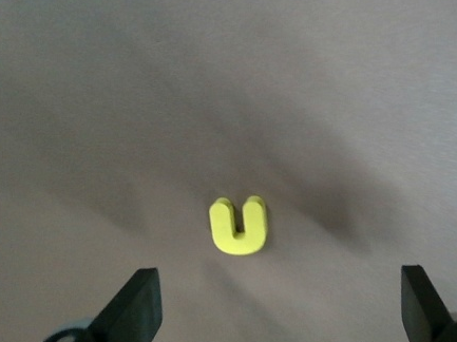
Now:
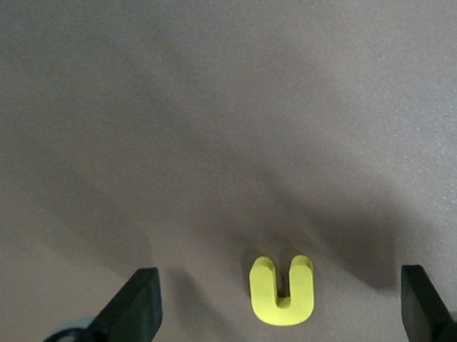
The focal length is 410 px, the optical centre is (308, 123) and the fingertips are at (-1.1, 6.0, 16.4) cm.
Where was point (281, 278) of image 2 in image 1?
[237, 214]
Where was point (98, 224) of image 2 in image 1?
[85, 172]
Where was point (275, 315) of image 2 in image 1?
[232, 245]
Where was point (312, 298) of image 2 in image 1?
[264, 230]
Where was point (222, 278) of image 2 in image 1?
[188, 213]
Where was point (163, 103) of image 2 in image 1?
[153, 71]
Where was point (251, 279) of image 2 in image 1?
[211, 214]
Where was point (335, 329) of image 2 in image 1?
[285, 258]
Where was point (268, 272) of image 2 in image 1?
[226, 209]
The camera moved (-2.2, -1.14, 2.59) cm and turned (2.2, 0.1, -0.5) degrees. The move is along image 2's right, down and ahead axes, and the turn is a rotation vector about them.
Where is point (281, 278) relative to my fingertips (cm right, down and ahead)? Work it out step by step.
Same point in image 1: (237, 214)
Lens distortion: small
With the camera's turn undone = (237, 214) rotated by (-2.2, -0.1, 0.5) degrees = (235, 230)
Shift in y = 230 - 278 = -48 px
Pixels from centre = 230 - 123 = 107 px
Depth = (focal length * move down - pixels from centre * move ahead) / shift = (410 * (-1.14) - 107 * 2.59) / (-48) = (-467.4 - 277.13) / (-48) = -744.53 / (-48) = 15.5 cm
Right of the camera = (x - centre x) * depth / focal length = (281 - 308) * 15.5 / 410 = -1.0 cm
Down from the camera = (y - centre y) * depth / focal length = (278 - 123) * 15.5 / 410 = 5.9 cm
Offset = (right, down, depth) - fingertips = (-1.0, 5.9, 15.5) - (-1.1, 6.0, 16.4) = (0.1, -0.1, -0.9) cm
Would the fingertips close on that exact spot? yes
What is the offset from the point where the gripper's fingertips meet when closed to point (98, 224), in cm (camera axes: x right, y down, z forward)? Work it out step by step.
Same point in image 1: (85, 172)
Lens distortion: small
With the camera's turn undone = (85, 172) rotated by (-2.2, -0.1, 0.5) degrees = (82, 186)
Shift in y = 186 - 224 = -38 px
Pixels from centre = 186 - 123 = 63 px
Depth = (focal length * move down - pixels from centre * move ahead) / shift = (410 * (-1.14) - 63 * 2.59) / (-38) = (-467.4 - 163.17) / (-38) = -630.57 / (-38) = 16.6 cm
Right of the camera = (x - centre x) * depth / focal length = (98 - 308) * 16.6 / 410 = -8.5 cm
Down from the camera = (y - centre y) * depth / focal length = (224 - 123) * 16.6 / 410 = 4.1 cm
Offset = (right, down, depth) - fingertips = (-8.5, 4.1, 16.6) - (-1.1, 6.0, 16.4) = (-7.4, -1.9, 0.2) cm
Would the fingertips close on that exact spot? no
